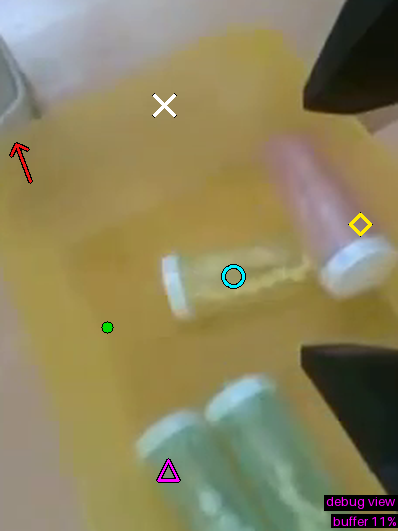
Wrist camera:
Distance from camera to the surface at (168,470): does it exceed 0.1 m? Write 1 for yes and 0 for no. 1
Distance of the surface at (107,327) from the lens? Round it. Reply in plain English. From the viewpoint of this photo, the surface at (107,327) is 0.25 m away.
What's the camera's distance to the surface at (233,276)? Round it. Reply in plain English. Relative to the camera, the surface at (233,276) sits at a depth of 0.25 m.
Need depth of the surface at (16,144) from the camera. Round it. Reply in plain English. The distance from the camera to the surface at (16,144) is 0.23 m.
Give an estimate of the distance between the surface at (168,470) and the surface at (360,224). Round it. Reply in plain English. The estimated distance from the surface at (360,224) to the surface at (168,470) is 0.12 m.
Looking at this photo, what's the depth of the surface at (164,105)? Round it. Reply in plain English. The estimated depth of the surface at (164,105) from the camera is 0.24 m.
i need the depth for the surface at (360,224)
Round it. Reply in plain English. Judging by eye, the surface at (360,224) is 0.22 m from the camera.
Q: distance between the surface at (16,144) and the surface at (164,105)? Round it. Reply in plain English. Between the surface at (16,144) and the surface at (164,105), the distance is 0.06 m.
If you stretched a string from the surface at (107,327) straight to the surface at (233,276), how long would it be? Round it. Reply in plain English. From the surface at (107,327) to the surface at (233,276) it is 0.06 m.
